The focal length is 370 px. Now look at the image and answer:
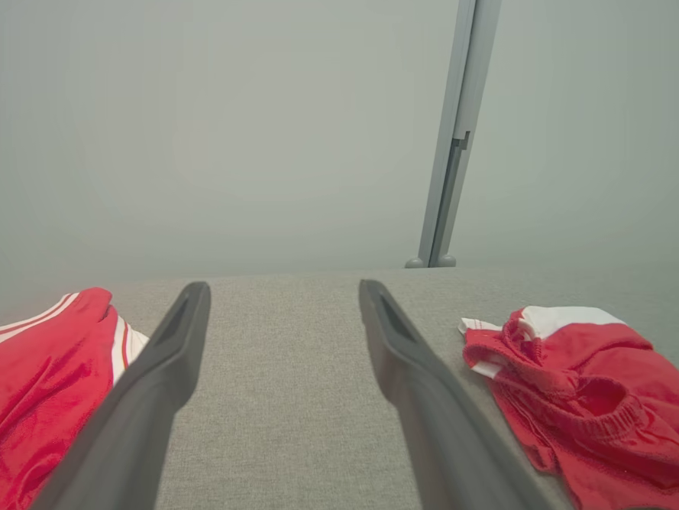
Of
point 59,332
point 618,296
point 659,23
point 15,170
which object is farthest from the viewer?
point 659,23

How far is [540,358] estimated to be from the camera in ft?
0.995

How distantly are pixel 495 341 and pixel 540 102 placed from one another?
0.614 m

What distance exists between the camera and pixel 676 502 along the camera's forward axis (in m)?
0.231

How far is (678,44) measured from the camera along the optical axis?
74.3cm

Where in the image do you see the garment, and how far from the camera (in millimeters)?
(612, 409), 252 millimeters

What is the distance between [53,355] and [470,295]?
16.54 inches

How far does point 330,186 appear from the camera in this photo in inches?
28.67

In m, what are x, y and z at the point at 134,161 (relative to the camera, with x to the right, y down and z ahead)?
(-0.361, -0.166, 0.626)

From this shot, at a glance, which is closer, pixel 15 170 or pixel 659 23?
pixel 15 170

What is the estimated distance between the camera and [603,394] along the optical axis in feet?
0.863

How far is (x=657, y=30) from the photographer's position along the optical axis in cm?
72.5

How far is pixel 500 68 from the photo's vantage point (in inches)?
27.86

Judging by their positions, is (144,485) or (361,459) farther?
(361,459)

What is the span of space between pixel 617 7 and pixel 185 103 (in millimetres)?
768

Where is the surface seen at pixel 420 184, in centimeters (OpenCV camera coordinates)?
(15.8, -13.8, 76.7)

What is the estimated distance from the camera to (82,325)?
0.961 feet

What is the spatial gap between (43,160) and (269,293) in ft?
1.632
